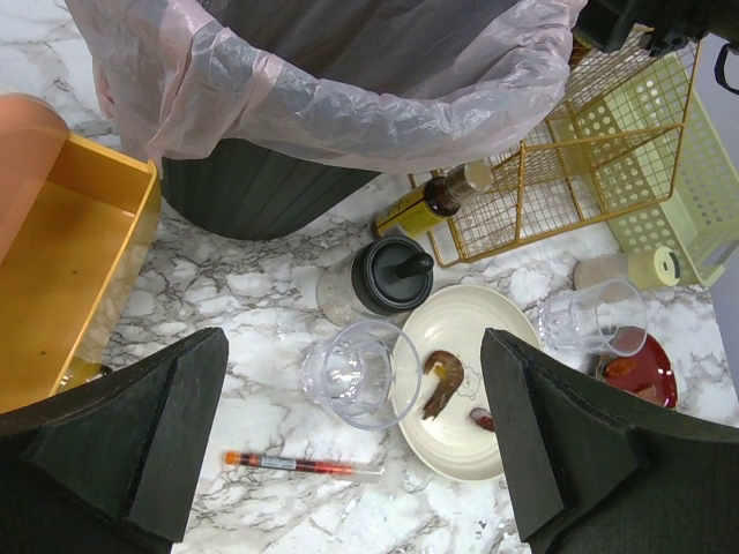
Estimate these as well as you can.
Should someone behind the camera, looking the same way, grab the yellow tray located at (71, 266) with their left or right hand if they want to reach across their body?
Right.
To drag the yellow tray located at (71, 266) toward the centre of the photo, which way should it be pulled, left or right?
Right.
